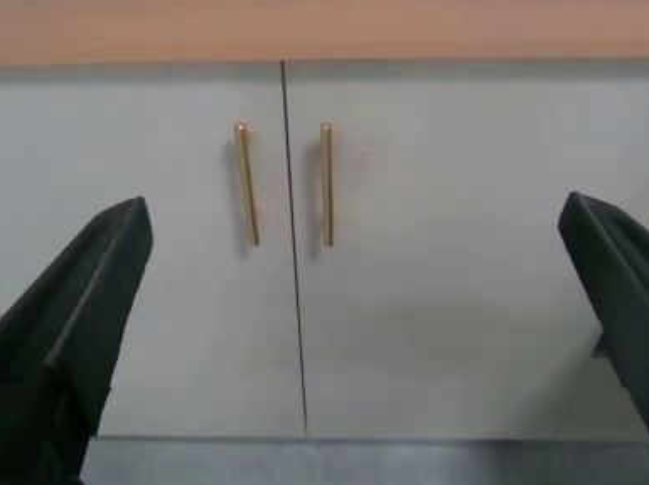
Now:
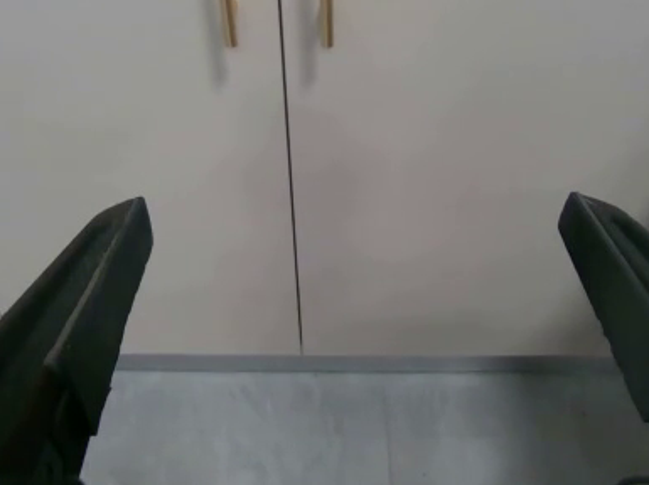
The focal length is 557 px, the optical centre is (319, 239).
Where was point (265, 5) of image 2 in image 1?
[281, 212]
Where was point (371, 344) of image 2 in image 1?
[365, 429]
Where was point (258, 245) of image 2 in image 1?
[272, 361]
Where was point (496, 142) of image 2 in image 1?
[465, 296]
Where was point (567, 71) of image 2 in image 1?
[519, 252]
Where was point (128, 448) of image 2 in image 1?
out of view
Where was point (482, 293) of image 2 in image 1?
[458, 395]
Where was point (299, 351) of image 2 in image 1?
[304, 432]
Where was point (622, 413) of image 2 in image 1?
[581, 484]
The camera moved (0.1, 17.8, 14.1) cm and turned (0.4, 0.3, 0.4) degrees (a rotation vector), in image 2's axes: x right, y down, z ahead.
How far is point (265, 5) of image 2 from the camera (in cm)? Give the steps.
Same point in image 1: (281, 212)
Lens distortion: small
Corrected for the turn = (281, 212) rotated by (-0.4, -0.3, -0.4) degrees = (278, 216)
Parallax in y = 216 - 5 = 211 px
Pixels from centre = 216 - 239 = -23 px
Depth = (focal length × move down - pixels from centre × move ahead) / parallax = (557 × 17.8 - (-23) × 14.1) / 211 = (9914.6 - (-324.3)) / 211 = 10238.9 / 211 = 48.5 cm
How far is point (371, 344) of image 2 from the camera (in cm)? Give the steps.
Same point in image 1: (365, 429)
Lens distortion: small
Corrected for the turn = (365, 429) rotated by (-0.4, -0.3, -0.4) degrees = (364, 433)
Parallax in y = 433 - 344 = 89 px
Pixels from centre = 433 - 239 = 194 px
Depth = (focal length × move down - pixels from centre × move ahead) / parallax = (557 × 17.8 - 194 × 14.1) / 89 = (9914.6 - 2735.4) / 89 = 7179.2 / 89 = 80.7 cm
